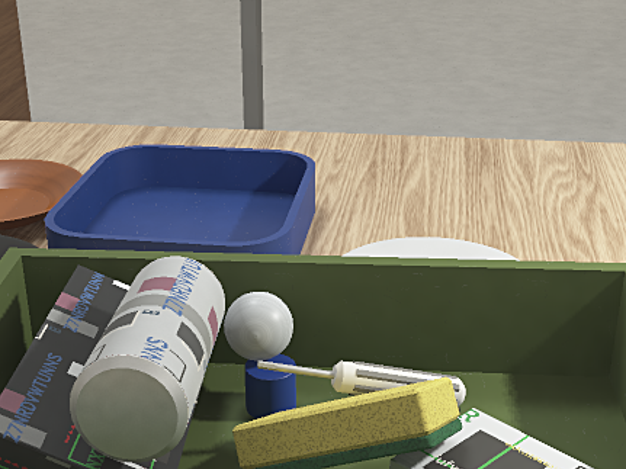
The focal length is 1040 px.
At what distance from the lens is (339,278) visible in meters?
0.62

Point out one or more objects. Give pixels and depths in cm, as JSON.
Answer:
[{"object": "can", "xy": [150, 362], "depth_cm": 44.2}, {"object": "tray", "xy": [188, 202], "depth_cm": 89.1}]

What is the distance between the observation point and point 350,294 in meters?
0.62

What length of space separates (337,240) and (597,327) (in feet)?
0.84

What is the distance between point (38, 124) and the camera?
109.8cm

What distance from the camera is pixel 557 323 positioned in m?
0.62

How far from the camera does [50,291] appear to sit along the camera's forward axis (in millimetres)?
636

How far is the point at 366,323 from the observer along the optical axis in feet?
2.07

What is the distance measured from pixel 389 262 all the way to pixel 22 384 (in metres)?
0.23

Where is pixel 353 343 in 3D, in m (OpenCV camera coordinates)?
(0.025, 0.067, 0.638)

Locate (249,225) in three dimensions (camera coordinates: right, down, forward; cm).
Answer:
(-5.2, -0.7, 84.6)

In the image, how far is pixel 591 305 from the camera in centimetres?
61.8

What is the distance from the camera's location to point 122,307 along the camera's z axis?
507 mm
